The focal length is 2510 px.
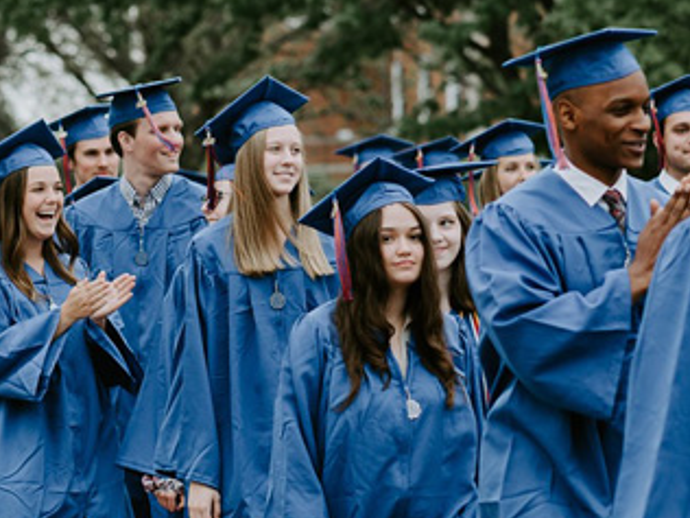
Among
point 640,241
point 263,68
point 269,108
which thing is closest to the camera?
point 640,241

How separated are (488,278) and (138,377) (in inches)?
98.2

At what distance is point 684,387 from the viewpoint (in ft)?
16.0

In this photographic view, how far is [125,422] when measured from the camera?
7.88 metres

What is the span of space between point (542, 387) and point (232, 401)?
5.83ft

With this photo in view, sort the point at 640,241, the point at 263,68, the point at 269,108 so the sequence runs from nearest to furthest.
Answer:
1. the point at 640,241
2. the point at 269,108
3. the point at 263,68

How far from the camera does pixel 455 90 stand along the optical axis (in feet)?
90.3

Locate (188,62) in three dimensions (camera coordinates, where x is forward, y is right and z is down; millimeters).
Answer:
(30954, -1923, -2418)

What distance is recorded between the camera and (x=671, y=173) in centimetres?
838

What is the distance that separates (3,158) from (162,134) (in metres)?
0.61

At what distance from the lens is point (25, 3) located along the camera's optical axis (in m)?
25.8

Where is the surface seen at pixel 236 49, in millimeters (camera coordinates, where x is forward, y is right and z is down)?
(26087, -1122, -2170)

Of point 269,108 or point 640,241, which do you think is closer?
point 640,241

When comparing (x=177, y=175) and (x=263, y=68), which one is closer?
(x=177, y=175)

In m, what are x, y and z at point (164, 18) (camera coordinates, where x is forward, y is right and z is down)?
(27.56, -1.98, -2.63)

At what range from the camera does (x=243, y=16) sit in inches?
957

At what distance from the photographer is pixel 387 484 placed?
606cm

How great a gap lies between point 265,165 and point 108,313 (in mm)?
734

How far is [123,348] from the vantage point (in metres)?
7.89

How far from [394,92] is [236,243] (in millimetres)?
25604

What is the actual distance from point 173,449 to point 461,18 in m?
17.4

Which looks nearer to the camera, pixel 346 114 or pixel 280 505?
pixel 280 505

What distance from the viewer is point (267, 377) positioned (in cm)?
711
